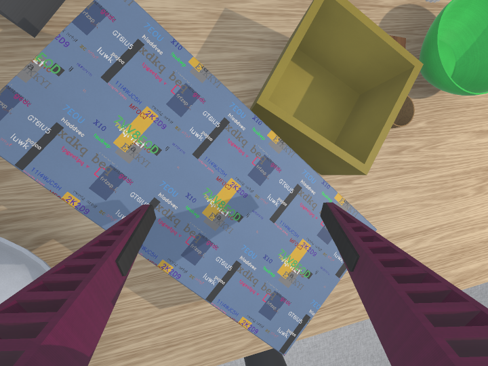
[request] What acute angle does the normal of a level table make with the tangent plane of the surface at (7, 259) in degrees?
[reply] about 60 degrees
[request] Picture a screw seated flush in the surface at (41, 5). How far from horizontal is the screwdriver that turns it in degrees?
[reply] about 0 degrees
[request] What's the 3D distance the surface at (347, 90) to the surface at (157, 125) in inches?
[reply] about 8.7 inches
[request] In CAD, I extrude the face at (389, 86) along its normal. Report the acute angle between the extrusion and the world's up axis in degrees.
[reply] about 90 degrees
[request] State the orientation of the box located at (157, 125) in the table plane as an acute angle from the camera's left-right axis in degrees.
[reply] about 40 degrees
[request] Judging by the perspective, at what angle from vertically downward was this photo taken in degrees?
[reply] about 11 degrees
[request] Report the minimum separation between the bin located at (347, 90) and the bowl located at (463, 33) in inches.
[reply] about 2.2 inches
